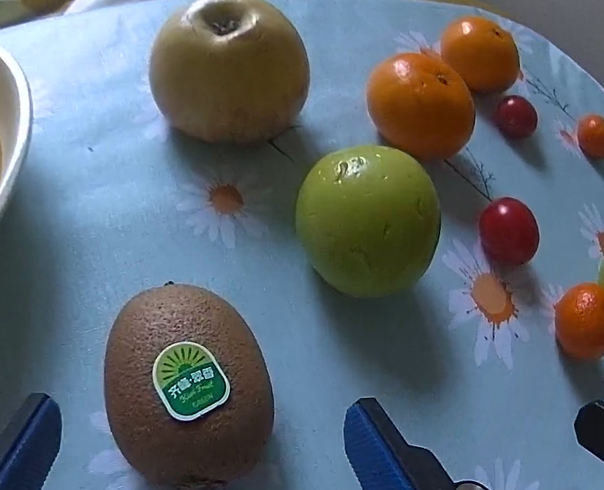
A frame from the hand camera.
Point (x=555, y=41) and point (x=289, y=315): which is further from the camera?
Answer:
point (x=555, y=41)
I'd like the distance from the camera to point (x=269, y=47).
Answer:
16.7 cm
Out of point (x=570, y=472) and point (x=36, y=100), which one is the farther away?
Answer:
point (x=36, y=100)
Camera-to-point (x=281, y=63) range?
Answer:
17.2 cm
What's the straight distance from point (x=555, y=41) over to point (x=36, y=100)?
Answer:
92.7 cm
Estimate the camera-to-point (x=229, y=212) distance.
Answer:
18.4 cm
